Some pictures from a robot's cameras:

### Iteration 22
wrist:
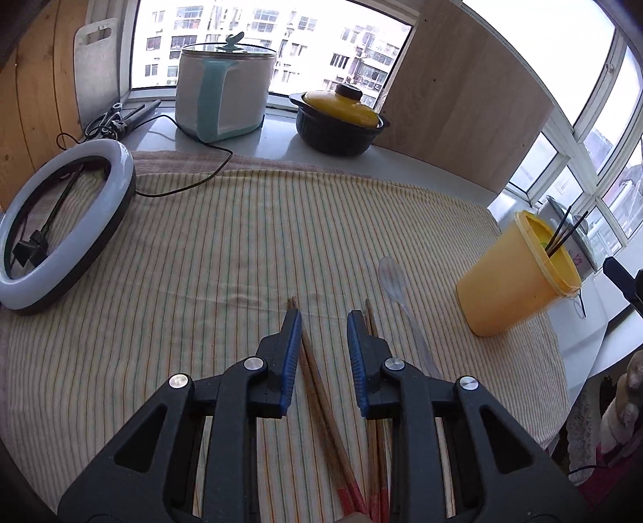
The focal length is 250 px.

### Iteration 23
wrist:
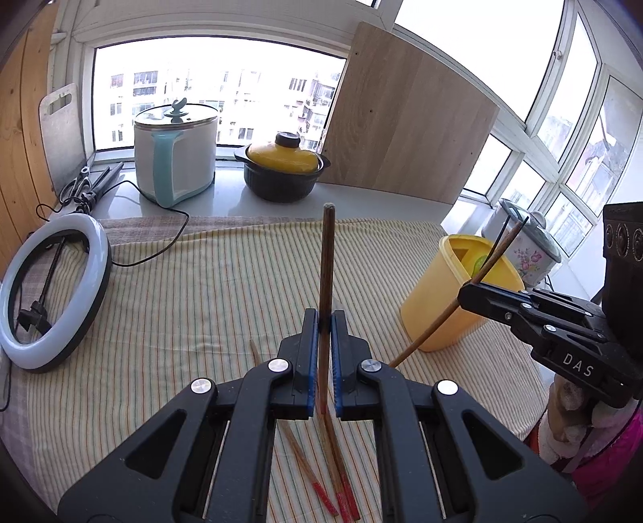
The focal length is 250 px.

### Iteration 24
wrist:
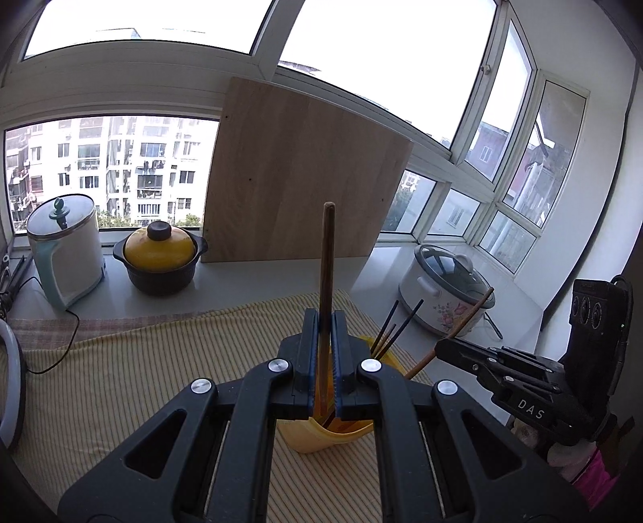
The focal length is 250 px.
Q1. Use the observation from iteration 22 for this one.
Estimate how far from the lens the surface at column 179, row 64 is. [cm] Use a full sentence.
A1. The surface at column 179, row 64 lies at roughly 36.6 cm from the camera.

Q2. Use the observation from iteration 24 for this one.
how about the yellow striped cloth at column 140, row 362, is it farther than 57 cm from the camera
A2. No.

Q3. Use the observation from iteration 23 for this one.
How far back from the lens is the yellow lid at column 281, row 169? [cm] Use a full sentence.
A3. Along the camera's viewing axis, the yellow lid at column 281, row 169 is 42.8 cm out.

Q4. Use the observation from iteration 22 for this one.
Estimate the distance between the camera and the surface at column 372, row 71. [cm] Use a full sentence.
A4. The camera is separated from the surface at column 372, row 71 by 46.8 cm.

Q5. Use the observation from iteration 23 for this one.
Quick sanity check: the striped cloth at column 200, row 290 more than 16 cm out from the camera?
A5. Yes.

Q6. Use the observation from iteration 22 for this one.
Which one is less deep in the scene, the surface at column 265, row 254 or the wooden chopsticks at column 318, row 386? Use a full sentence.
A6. In the comparison between the surface at column 265, row 254 and the wooden chopsticks at column 318, row 386, the closer to the camera is the wooden chopsticks at column 318, row 386.

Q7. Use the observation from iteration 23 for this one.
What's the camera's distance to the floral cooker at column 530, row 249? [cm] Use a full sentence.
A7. The z-distance from the camera to the floral cooker at column 530, row 249 is 47.3 cm.

